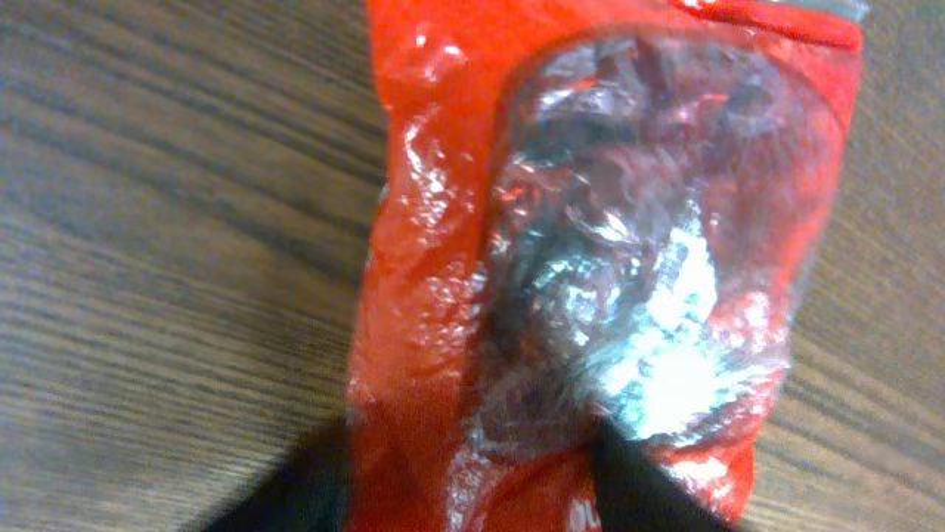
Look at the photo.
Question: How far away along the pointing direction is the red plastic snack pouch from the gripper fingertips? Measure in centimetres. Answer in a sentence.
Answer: Along the tool axis, the red plastic snack pouch sits beyond the tool tip by 2.5 centimetres.

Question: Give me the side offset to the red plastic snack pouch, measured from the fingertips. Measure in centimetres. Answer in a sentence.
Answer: The side-to-side move that centers the gripper on the red plastic snack pouch is 2.9 centimetres to the right.

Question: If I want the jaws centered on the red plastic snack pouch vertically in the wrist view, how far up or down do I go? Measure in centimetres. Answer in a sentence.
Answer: On the wrist cam picture, the red plastic snack pouch is away from where the fingers aim, vertically, by 5.6 centimetres up.

